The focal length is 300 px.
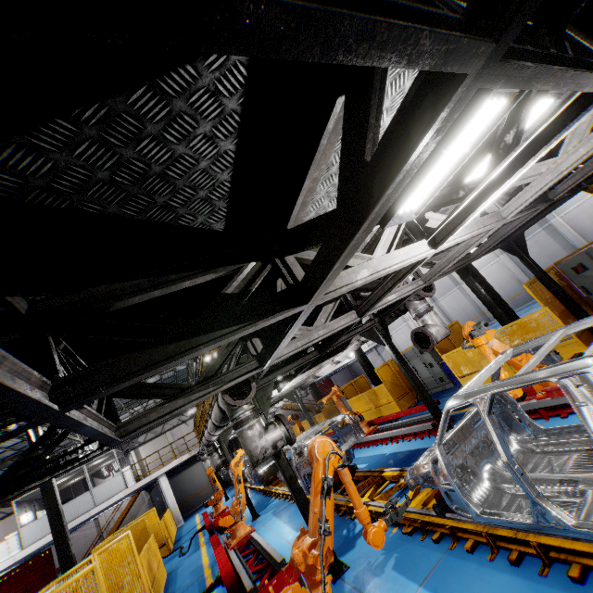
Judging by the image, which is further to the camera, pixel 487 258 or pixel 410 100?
pixel 487 258

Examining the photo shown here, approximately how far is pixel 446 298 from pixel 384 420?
20422 mm

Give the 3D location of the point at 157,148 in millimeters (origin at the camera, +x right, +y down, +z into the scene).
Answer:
(-756, -801, 1606)

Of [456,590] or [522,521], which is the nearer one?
[522,521]

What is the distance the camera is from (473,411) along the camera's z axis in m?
4.23

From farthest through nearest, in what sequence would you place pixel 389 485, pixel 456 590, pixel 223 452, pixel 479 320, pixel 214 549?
1. pixel 479 320
2. pixel 223 452
3. pixel 214 549
4. pixel 389 485
5. pixel 456 590

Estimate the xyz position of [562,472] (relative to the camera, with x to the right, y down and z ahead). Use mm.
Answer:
(3341, 2202, 3719)

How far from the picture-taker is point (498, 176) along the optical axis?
117 inches

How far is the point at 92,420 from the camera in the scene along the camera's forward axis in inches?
105

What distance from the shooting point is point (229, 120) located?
1.69 metres

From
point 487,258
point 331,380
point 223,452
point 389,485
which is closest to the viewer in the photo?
point 389,485

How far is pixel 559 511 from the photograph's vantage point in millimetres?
2705

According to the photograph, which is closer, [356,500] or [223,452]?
[356,500]

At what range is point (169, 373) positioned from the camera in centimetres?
2098

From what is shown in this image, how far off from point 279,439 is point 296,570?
175 cm

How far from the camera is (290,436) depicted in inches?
204

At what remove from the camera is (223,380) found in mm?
4137

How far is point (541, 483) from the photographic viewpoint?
357 cm

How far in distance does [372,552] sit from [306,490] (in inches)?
147

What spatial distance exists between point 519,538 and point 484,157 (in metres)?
4.27

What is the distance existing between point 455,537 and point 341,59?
569 centimetres

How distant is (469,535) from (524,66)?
526cm

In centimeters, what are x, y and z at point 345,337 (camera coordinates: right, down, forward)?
(123, 105, 752)
